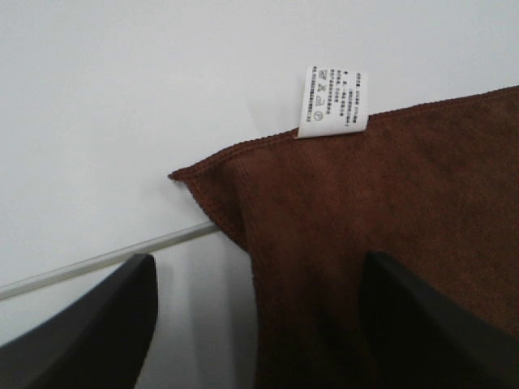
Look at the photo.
Please give the three-axis offset from the jaws to the white tag. A rough figure will do.
Move the gripper 3 centimetres right, 4 centimetres up and 6 centimetres forward.
